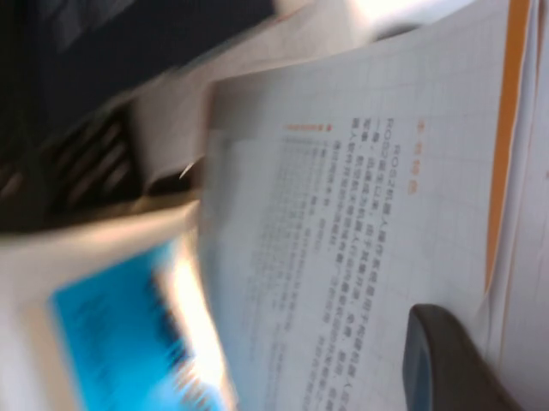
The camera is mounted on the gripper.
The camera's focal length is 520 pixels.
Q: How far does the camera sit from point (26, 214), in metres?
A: 0.302 m
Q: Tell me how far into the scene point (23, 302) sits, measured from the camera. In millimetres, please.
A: 276 mm
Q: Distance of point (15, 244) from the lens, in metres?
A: 0.289 m
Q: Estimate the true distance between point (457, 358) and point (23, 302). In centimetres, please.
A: 25.0 cm
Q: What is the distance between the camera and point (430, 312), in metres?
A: 0.106 m
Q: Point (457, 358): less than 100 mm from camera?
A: yep
